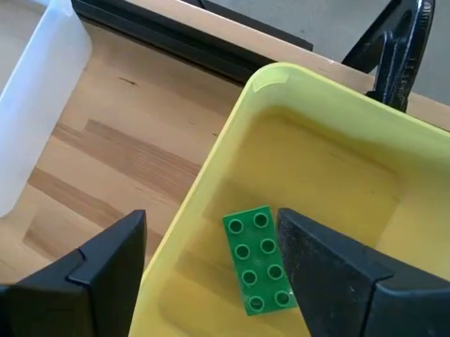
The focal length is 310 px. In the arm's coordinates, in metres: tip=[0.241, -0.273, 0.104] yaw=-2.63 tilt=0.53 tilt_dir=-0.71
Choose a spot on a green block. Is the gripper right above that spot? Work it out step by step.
Green block: at (249, 225)
Going straight down, the gripper lands at: (228, 216)
Gap right in the picture ≈ 0.013 m
Gap up in the picture ≈ -0.005 m
Picture right, in the arm's axes = (cos(yaw), sin(yaw)) = (cos(-2.63), sin(-2.63)) = (-0.872, -0.490)
Picture up, in the arm's axes = (-sin(yaw), cos(yaw)) = (0.490, -0.872)
Move = gap right × picture right + gap up × picture up = 0.013 × (-0.872, -0.490) + (-0.005) × (0.490, -0.872) = (-0.014, -0.002) m
New position = tip + move = (0.241, -0.273) + (-0.014, -0.002) = (0.227, -0.275) m
Distance to move = √((-0.014)² + (-0.002)²) = 0.014 m
Lined up (within 0.02 m)? 0.014 < 0.02, so yes
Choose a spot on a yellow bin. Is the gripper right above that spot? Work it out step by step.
Yellow bin: at (321, 153)
Going straight down, the gripper lands at: (228, 216)
Gap right in the picture ≈ 0.063 m
Gap up in the picture ≈ 0.043 m
Picture right, in the arm's axes = (cos(yaw), sin(yaw)) = (cos(-2.63), sin(-2.63)) = (-0.872, -0.490)
Picture up, in the arm's axes = (-sin(yaw), cos(yaw)) = (0.490, -0.872)
Move = gap right × picture right + gap up × picture up = 0.063 × (-0.872, -0.490) + 0.043 × (0.490, -0.872) = (-0.034, -0.068) m
New position = tip + move = (0.241, -0.273) + (-0.034, -0.068) = (0.207, -0.341) m
Distance to move = √((-0.034)² + (-0.068)²) = 0.076 m
Lined up (within 0.02 m)? 0.076 ≥ 0.02, so no
